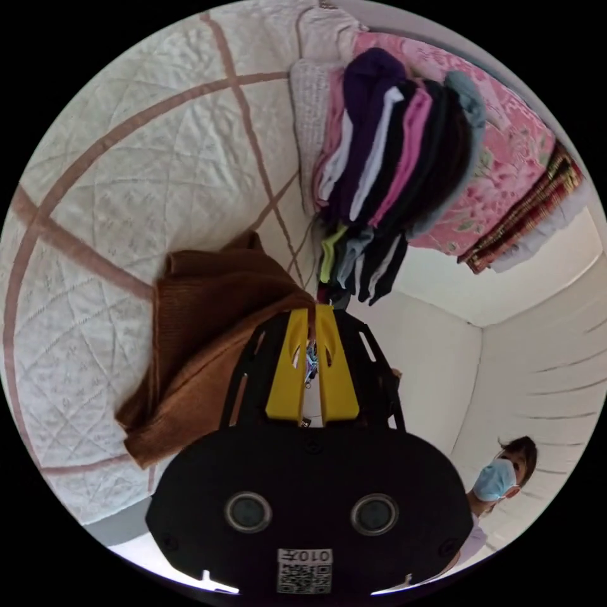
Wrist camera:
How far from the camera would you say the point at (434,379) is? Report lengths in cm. 202.3 cm
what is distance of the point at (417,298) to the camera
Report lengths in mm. 2536 mm
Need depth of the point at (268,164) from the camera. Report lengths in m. 0.236 m
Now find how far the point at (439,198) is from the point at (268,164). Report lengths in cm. 32.6 cm
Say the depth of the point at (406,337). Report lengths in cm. 234.6 cm
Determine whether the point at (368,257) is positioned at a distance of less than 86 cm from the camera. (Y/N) Y
